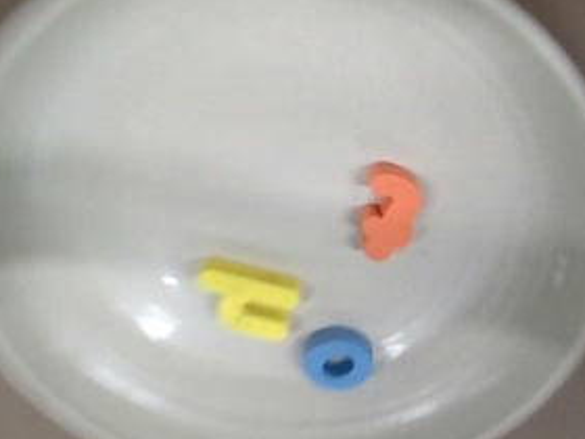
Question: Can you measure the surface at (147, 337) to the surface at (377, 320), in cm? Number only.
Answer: 8.0

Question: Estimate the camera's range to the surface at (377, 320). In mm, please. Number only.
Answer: 277

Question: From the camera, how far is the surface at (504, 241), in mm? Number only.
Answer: 256

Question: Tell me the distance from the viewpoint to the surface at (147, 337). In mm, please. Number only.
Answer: 284

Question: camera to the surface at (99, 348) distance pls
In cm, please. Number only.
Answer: 28.4

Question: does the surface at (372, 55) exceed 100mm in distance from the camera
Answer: yes

